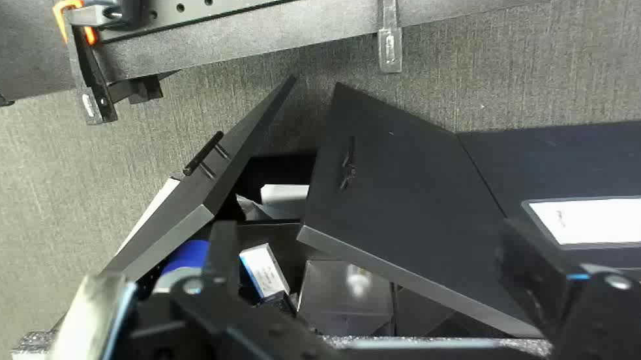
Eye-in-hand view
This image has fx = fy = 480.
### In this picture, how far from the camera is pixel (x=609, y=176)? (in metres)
Approximately 0.864m.

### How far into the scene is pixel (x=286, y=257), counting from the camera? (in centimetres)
Approximately 96.1cm.

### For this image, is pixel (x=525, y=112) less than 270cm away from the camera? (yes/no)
Yes.

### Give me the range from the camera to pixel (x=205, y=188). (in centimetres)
Approximately 56.0cm.

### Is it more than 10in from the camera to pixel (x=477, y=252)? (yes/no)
Yes.

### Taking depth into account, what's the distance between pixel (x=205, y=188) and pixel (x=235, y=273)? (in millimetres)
Approximately 446mm.

